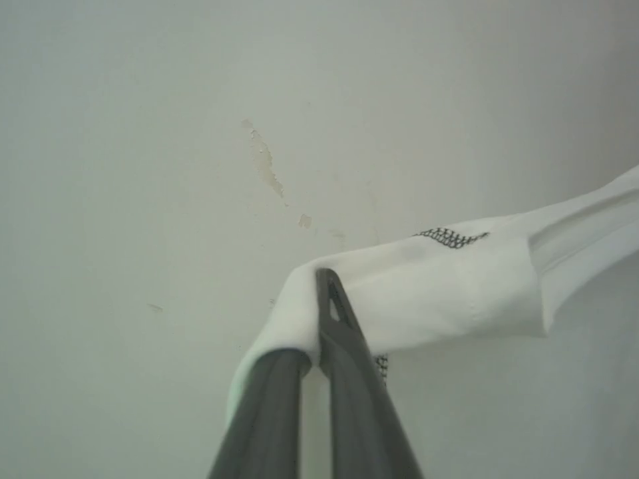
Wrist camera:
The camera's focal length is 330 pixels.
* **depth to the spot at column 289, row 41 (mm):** 319
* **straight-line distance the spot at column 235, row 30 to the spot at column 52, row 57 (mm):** 154
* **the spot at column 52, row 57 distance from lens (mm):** 259
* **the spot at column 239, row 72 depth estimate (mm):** 306
